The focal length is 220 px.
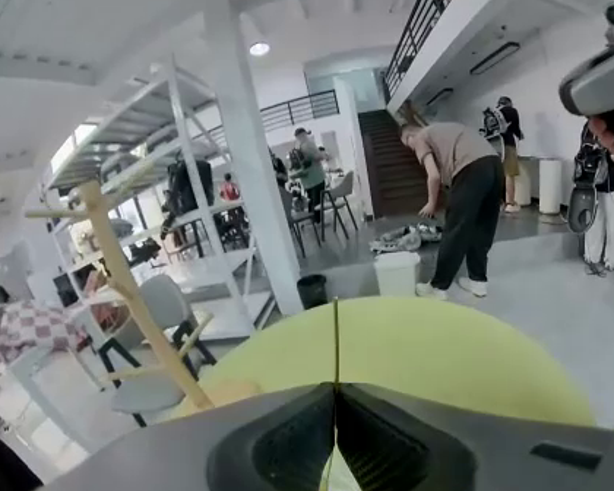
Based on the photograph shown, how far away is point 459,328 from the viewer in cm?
32.3

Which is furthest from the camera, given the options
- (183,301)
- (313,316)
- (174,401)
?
(183,301)

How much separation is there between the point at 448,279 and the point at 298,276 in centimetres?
120.8

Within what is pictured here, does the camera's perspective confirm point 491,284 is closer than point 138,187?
Yes

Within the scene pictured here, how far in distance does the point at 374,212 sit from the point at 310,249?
1.490m

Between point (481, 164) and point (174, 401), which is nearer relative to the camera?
point (174, 401)

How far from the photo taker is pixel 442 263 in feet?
4.470

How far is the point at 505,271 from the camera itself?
159.3cm

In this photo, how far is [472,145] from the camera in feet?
3.680

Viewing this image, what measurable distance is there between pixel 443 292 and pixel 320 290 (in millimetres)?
973

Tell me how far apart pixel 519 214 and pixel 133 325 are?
3942mm

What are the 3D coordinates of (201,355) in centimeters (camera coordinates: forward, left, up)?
(91.3, 50.7, -49.9)

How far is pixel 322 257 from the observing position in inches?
88.95

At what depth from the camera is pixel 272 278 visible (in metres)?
1.818

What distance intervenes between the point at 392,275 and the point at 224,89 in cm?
180.1

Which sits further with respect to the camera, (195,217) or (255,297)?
(255,297)

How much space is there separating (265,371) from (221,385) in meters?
0.083

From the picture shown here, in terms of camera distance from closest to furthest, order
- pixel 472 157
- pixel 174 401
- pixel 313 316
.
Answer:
pixel 313 316, pixel 174 401, pixel 472 157

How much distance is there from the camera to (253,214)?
1.684 metres

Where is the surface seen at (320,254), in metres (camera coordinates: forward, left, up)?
(2.357, -0.147, -0.100)

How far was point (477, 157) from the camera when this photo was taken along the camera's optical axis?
3.606 feet

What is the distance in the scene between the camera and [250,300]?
78.36 inches

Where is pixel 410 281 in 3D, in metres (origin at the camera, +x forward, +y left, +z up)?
(1.453, -0.734, -0.246)
